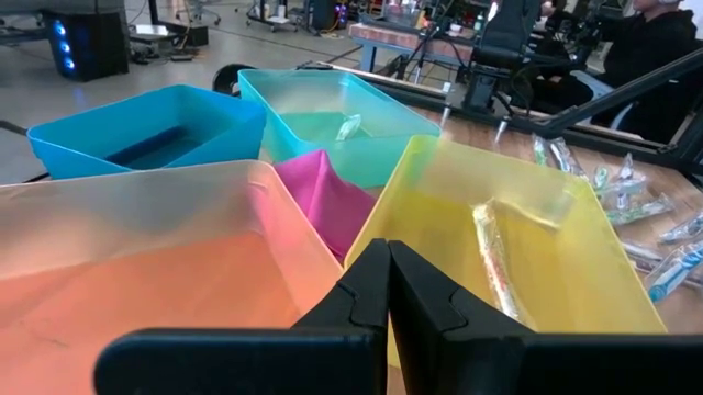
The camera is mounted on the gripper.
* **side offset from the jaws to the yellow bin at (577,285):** right by 20.5 centimetres
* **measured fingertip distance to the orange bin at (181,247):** 27.2 centimetres
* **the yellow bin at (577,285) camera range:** 34.0 centimetres
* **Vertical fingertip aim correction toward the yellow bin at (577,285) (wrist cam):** down
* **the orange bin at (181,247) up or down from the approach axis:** down
